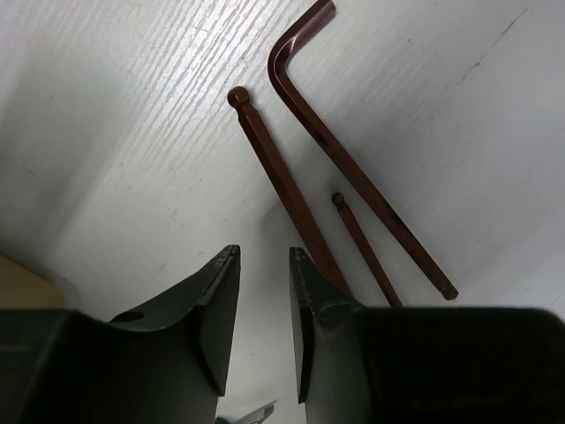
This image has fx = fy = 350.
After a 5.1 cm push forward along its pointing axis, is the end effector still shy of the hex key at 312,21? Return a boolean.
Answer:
true
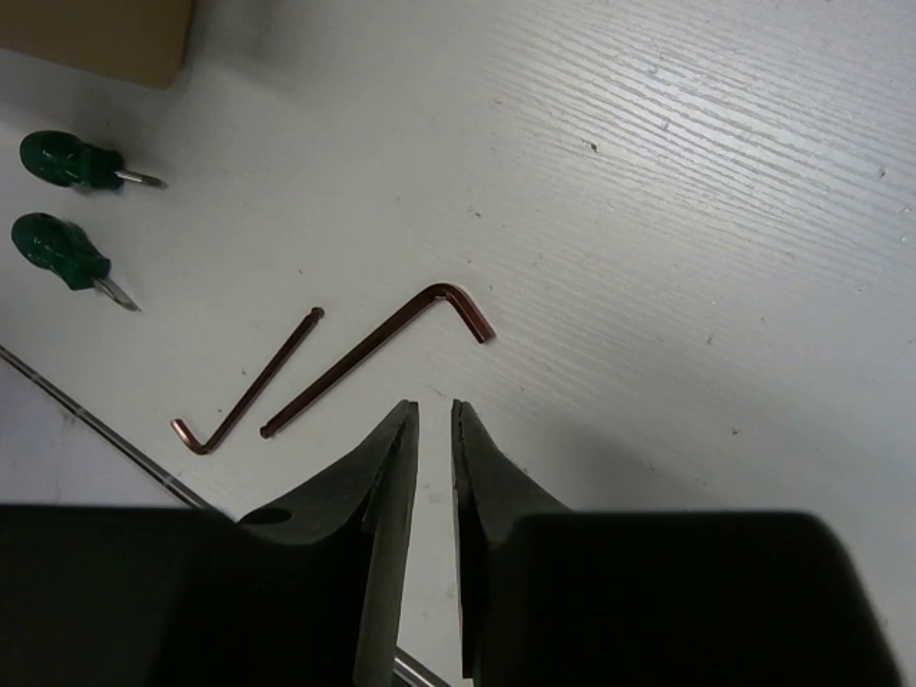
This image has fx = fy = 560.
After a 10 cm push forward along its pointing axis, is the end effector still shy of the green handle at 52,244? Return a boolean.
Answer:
true
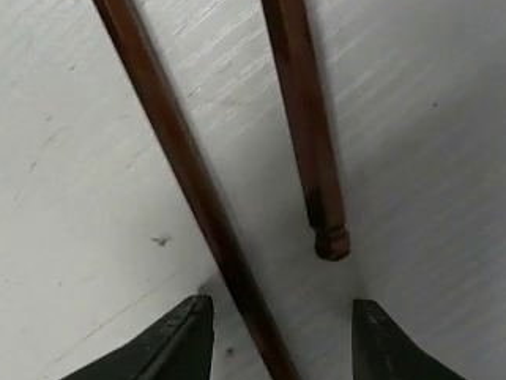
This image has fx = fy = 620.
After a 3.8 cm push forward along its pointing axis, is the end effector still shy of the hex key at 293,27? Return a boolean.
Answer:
false
